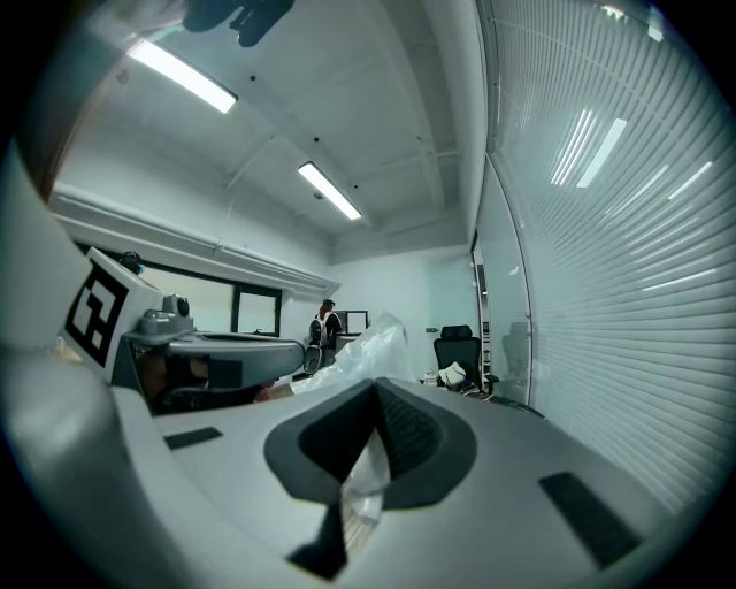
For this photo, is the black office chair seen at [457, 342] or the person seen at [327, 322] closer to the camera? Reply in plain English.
Looking at the black office chair seen at [457, 342] and the person seen at [327, 322], what sits nearer the lens is the black office chair.
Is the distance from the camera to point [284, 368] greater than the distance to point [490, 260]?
no
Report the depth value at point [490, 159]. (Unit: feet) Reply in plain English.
The estimated depth of point [490, 159] from the camera is 3.1 feet.
